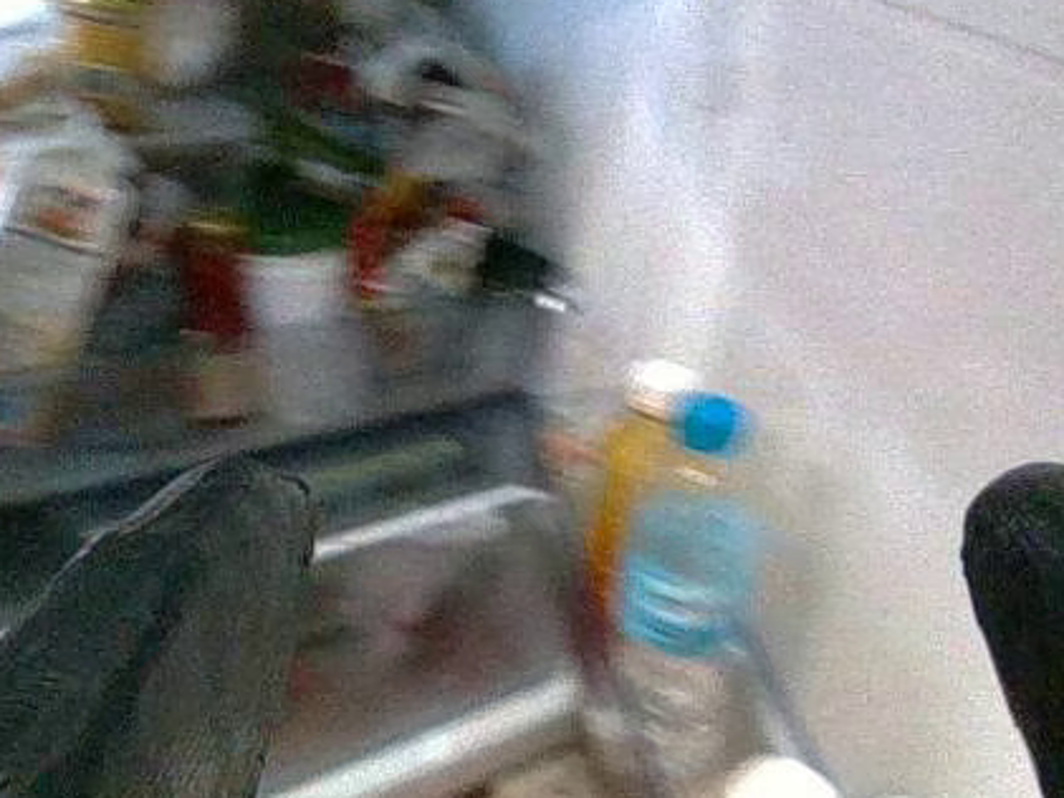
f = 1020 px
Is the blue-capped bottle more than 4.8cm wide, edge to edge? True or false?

true

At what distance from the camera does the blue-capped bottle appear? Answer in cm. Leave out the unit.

46.0

